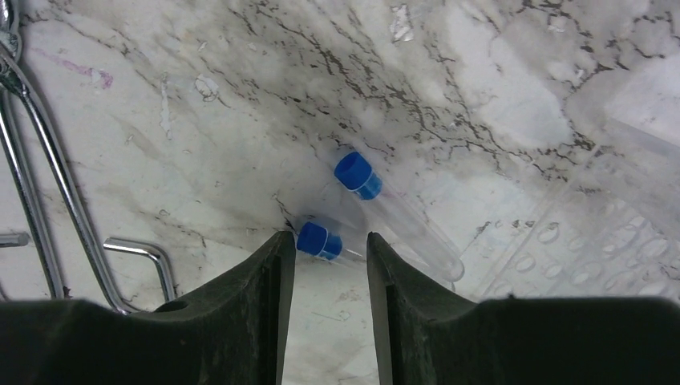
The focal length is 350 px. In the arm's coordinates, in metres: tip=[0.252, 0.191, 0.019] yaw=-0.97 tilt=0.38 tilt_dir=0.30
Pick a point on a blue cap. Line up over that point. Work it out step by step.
Blue cap: at (355, 174)
Where the gripper would land: (329, 238)
Gap right in the image ≈ 0.011 m
Gap up in the image ≈ 0.031 m
Image right, in the arm's axes = (cos(yaw), sin(yaw)) = (cos(-0.97), sin(-0.97)) = (0.565, -0.825)
Image up, in the arm's axes = (-sin(yaw), cos(yaw)) = (0.825, 0.565)
Move = gap right * image right + gap up * image up = 0.011 * (0.565, -0.825) + 0.031 * (0.825, 0.565) = (0.032, 0.008) m
New position = tip + move = (0.252, 0.191) + (0.032, 0.008) = (0.284, 0.199) m
Distance to move = sqrt(0.032^2 + 0.008^2) = 0.033 m
Lined up already (within 0.02 m)? 0.033 >= 0.02, so no
